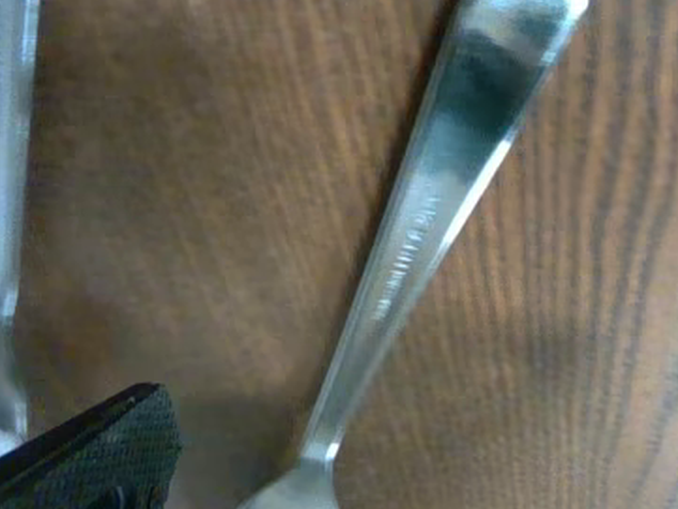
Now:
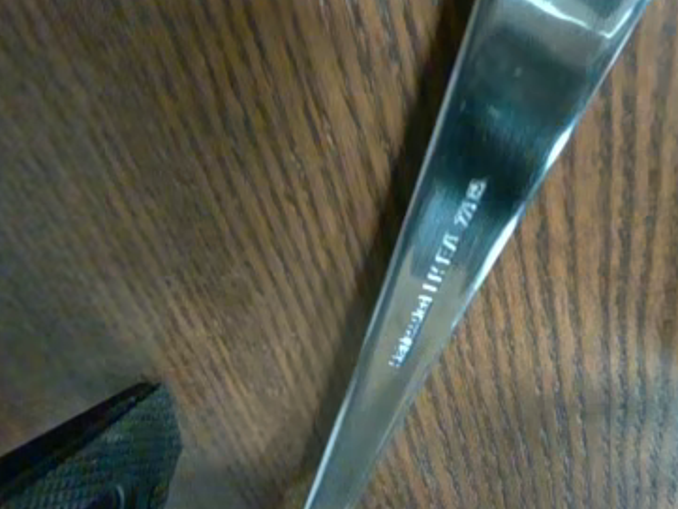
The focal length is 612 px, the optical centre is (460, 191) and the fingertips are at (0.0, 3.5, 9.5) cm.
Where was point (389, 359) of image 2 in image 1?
[374, 315]
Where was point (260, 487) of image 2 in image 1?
[278, 413]
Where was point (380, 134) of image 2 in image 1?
[372, 162]
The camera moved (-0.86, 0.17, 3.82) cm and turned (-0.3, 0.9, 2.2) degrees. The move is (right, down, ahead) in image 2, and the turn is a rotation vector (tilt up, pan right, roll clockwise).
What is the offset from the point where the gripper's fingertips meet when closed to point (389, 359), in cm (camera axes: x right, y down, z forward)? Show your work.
In image 1: (374, 315)
Lens distortion: small
With the camera's turn undone = (374, 315) rotated by (0.3, -0.9, -2.2) degrees = (369, 315)
Parallax in y = 315 - 359 = -44 px
Pixels from centre = 315 - 191 = 124 px
Depth = (focal length * move down - pixels from centre * move ahead) / parallax = (612 * 0.17 - 124 * 3.82) / (-44) = (104.04 - 473.68) / (-44) = -369.64 / (-44) = 8.4 cm
Right of the camera = (x - centre x) * depth / focal length = (389 - 460) * 8.4 / 612 = -1.0 cm
Down from the camera = (y - centre y) * depth / focal length = (359 - 191) * 8.4 / 612 = 2.3 cm
Offset = (right, down, depth) - fingertips = (-1.0, 2.3, 8.4) - (0.0, 3.5, 9.5) = (-1.0, -1.2, -1.1) cm
Between the fingers? maybe
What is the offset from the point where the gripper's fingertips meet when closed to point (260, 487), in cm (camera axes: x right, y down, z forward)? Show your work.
In image 1: (278, 413)
Lens distortion: small
With the camera's turn undone = (278, 413) rotated by (0.3, -0.9, -2.2) degrees = (276, 417)
Parallax in y = 417 - 487 = -70 px
Pixels from centre = 417 - 191 = 226 px
Depth = (focal length * move down - pixels from centre * move ahead) / parallax = (612 * 0.17 - 226 * 3.82) / (-70) = (104.04 - 863.32) / (-70) = -759.28 / (-70) = 10.8 cm
Right of the camera = (x - centre x) * depth / focal length = (260 - 460) * 10.8 / 612 = -3.5 cm
Down from the camera = (y - centre y) * depth / focal length = (487 - 191) * 10.8 / 612 = 5.2 cm
Offset = (right, down, depth) - fingertips = (-3.5, 5.2, 10.8) - (0.0, 3.5, 9.5) = (-3.5, 1.7, 1.3) cm
Between the fingers? no
